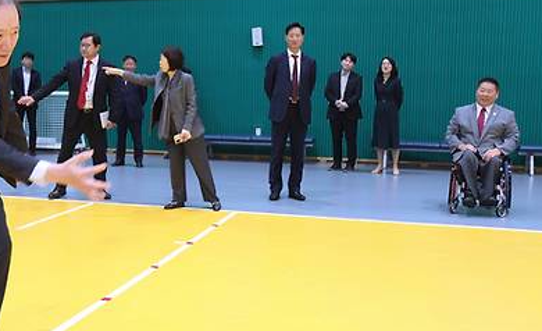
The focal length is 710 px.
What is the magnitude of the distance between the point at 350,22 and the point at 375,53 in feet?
2.44

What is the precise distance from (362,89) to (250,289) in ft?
28.1

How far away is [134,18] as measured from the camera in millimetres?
14482

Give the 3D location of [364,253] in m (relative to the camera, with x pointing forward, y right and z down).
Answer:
(5.61, 0.73, 0.69)

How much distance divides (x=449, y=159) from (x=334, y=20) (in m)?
3.37

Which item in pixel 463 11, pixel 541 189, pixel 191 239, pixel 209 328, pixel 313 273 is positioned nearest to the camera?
pixel 209 328

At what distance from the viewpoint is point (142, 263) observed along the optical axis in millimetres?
5101

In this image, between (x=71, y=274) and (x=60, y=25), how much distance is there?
11181 mm

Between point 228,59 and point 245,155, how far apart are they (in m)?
1.92

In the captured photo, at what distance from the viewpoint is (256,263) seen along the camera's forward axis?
521cm

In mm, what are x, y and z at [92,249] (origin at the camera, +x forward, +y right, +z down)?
(5470, -1404, 661)

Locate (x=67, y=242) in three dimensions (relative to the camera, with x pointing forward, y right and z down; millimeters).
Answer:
(5694, -1670, 633)

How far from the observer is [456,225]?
6.90 metres

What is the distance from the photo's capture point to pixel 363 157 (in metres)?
13.7

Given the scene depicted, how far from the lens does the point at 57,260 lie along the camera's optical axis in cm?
510

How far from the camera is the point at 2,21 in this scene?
8.91ft

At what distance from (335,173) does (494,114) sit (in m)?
4.19

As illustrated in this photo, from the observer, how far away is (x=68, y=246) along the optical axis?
5.55 m

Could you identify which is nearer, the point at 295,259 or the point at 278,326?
the point at 278,326

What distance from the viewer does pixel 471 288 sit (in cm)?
471

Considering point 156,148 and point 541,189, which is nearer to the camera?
point 541,189

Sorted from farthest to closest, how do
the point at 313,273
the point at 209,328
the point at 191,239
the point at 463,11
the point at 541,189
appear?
the point at 463,11
the point at 541,189
the point at 191,239
the point at 313,273
the point at 209,328
